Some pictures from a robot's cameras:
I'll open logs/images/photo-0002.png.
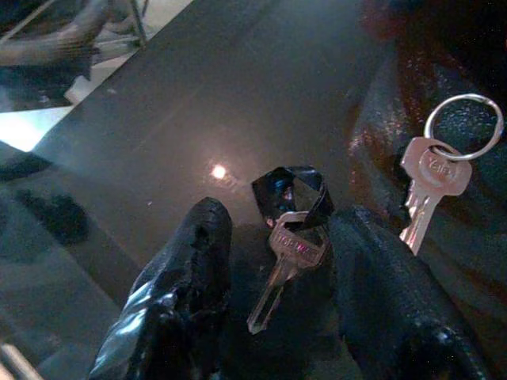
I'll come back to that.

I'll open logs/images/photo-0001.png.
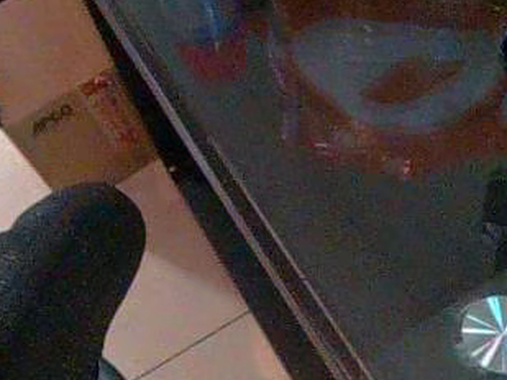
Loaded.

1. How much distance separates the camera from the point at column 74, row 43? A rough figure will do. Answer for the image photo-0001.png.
834 mm
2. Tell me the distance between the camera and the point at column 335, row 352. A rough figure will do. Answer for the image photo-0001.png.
266 mm
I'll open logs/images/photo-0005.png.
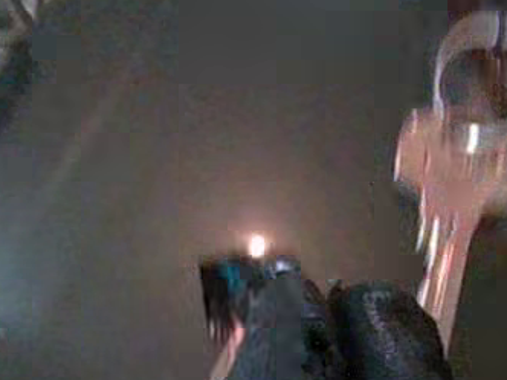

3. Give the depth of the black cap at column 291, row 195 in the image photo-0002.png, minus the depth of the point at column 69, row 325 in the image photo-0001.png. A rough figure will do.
45 mm
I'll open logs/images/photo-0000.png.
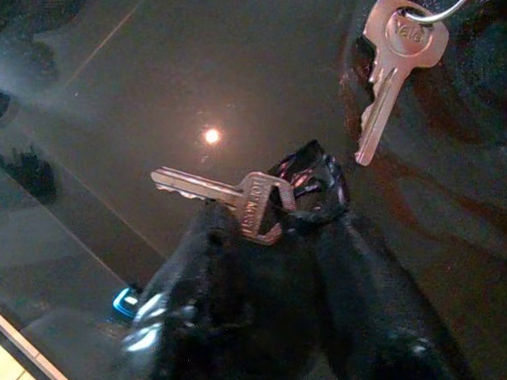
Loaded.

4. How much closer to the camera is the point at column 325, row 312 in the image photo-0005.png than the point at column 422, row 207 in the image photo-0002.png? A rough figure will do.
31 mm
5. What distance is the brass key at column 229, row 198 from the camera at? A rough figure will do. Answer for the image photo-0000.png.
105 mm
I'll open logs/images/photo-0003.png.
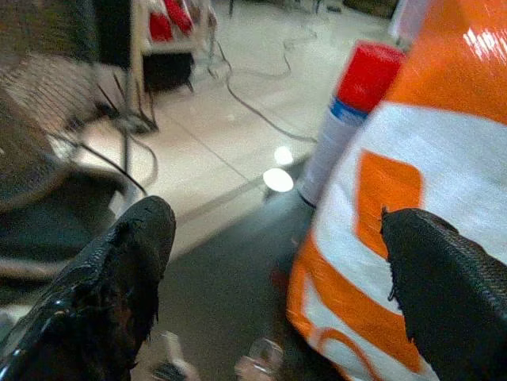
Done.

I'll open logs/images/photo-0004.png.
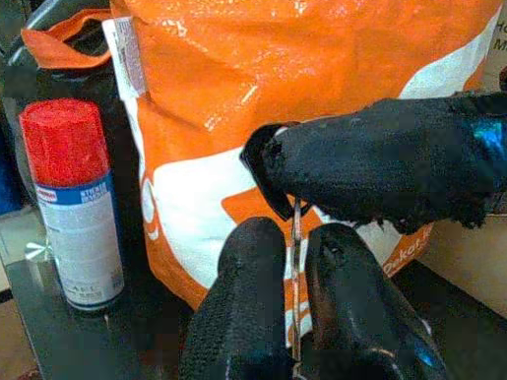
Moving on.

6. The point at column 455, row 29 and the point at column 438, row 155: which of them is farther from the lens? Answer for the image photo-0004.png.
The point at column 455, row 29
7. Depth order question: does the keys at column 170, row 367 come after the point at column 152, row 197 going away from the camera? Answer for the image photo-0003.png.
Yes
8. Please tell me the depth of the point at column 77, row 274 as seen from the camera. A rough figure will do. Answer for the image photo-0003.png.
62 mm
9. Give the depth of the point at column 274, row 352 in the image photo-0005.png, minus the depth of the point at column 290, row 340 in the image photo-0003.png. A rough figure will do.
-209 mm
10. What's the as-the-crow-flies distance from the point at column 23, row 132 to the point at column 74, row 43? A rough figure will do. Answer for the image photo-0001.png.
128 mm
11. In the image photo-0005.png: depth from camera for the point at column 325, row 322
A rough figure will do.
78 mm
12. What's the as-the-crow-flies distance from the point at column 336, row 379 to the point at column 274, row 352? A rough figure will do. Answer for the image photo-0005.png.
8 mm
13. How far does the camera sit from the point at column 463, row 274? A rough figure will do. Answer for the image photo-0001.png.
240 mm
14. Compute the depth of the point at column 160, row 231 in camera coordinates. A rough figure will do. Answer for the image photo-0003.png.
89 mm
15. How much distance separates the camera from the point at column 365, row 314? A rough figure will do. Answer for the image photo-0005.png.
81 mm
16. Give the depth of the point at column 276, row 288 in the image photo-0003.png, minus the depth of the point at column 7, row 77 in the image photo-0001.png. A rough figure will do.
-488 mm
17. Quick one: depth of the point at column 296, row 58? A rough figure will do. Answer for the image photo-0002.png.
154 mm
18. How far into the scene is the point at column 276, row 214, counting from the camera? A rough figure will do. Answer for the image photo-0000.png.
100 mm
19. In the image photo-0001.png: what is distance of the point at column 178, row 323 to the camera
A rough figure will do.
859 mm
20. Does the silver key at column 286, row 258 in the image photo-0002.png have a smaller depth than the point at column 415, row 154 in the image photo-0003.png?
Yes
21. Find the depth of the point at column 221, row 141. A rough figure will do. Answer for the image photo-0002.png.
138 mm
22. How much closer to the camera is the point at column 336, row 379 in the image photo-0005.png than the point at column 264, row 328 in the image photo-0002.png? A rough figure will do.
32 mm
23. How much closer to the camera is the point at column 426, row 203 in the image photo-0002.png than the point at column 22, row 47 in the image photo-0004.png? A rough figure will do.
261 mm
